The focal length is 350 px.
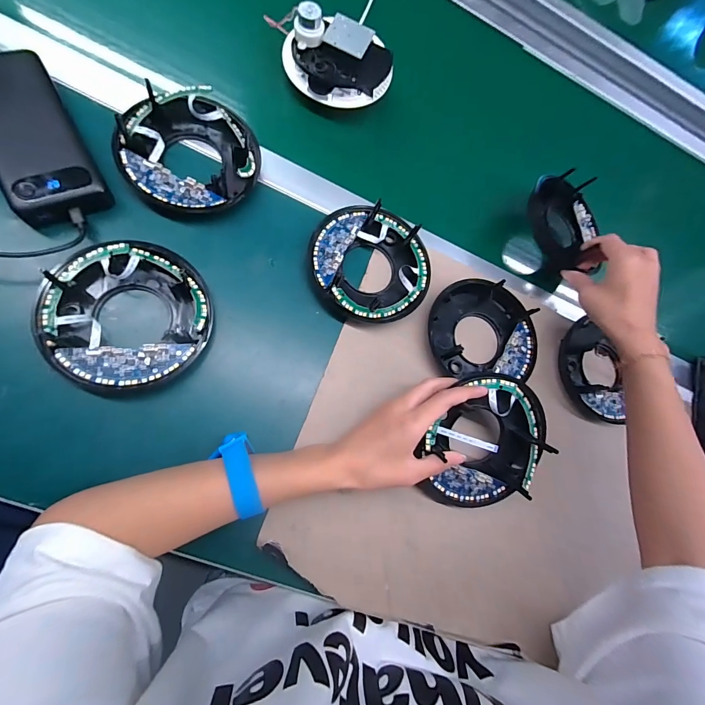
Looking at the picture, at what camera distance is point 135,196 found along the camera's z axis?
1.109 ft

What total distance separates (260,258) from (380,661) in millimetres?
374

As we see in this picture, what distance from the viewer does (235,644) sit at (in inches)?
10.99

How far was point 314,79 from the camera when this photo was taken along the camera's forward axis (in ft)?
1.251

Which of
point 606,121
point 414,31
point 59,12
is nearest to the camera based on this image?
point 414,31

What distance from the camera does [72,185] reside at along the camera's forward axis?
0.299m

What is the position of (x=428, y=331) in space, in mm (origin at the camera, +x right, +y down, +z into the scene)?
(80, -23, 371)

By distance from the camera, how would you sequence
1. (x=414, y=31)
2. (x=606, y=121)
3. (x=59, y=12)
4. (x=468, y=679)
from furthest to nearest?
(x=59, y=12), (x=606, y=121), (x=414, y=31), (x=468, y=679)

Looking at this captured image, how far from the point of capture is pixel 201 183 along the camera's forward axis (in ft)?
1.109

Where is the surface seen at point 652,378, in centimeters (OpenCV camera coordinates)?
(26.9, 2.3, 31.3)

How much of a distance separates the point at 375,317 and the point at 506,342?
0.160 meters

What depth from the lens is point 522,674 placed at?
0.961ft

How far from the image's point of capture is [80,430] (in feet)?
0.932

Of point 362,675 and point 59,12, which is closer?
point 362,675

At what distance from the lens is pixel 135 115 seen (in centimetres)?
33.6

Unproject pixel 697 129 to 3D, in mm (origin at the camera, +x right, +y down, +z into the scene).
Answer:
(657, -425, 666)

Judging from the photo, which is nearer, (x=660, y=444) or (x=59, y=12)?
(x=660, y=444)

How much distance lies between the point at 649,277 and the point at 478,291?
157 millimetres

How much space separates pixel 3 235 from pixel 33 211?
1.64 inches

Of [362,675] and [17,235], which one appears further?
[17,235]

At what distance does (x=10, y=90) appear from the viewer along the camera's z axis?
0.306 metres

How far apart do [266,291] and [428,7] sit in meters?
0.518

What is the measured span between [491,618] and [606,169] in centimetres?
86.8
